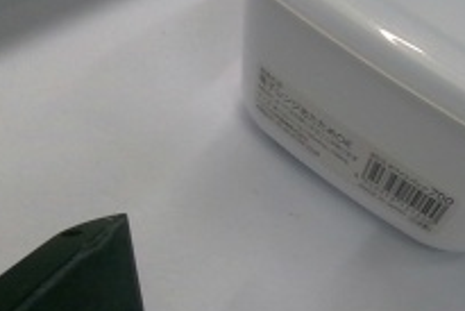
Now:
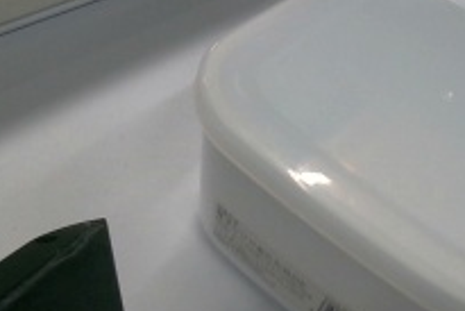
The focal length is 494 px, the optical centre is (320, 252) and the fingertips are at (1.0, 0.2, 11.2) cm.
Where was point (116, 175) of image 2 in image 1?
[159, 68]
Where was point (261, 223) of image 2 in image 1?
[305, 78]
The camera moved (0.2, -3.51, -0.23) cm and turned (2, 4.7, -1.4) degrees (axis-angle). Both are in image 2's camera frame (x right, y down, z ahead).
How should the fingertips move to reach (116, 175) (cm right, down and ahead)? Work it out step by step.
In image 1: (159, 68)
Lens distortion: small
With the camera's turn undone = (159, 68) rotated by (-2, -4.7, 1.4) degrees = (120, 78)
Shift in y = 78 − 175 = -97 px
Pixels from centre = 78 − 252 = -174 px
Depth = (focal length × move down − pixels from centre × move ahead) / shift = (494 × (-3.51) − (-174) × (-0.23)) / (-97) = (-1733.94 − 40.02) / (-97) = -1773.96 / (-97) = 18.3 cm
Right of the camera = (x − centre x) × depth / focal length = (116 − 320) × 18.3 / 494 = -7.6 cm
Down from the camera = (y − centre y) × depth / focal length = (175 − 252) × 18.3 / 494 = -2.9 cm
From the fingertips = (right, down, depth) − fingertips = (-7.6, -2.9, 18.3) − (1.0, 0.2, 11.2) = (-8.6, -3.1, 7.1) cm
Between the fingers? no
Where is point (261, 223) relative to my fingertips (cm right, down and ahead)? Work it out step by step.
In image 1: (305, 78)
Lens distortion: small
With the camera's turn undone = (305, 78) rotated by (-2, -4.7, 1.4) degrees = (269, 95)
Shift in y = 95 − 223 = -128 px
Pixels from centre = 95 − 252 = -157 px
Depth = (focal length × move down − pixels from centre × move ahead) / shift = (494 × (-3.51) − (-157) × (-0.23)) / (-128) = (-1733.94 − 36.11) / (-128) = -1770.05 / (-128) = 13.8 cm
Right of the camera = (x − centre x) × depth / focal length = (261 − 320) × 13.8 / 494 = -1.6 cm
Down from the camera = (y − centre y) × depth / focal length = (223 − 252) × 13.8 / 494 = -0.8 cm
From the fingertips = (right, down, depth) − fingertips = (-1.6, -0.8, 13.8) − (1.0, 0.2, 11.2) = (-2.6, -1.0, 2.6) cm
Between the fingers? no
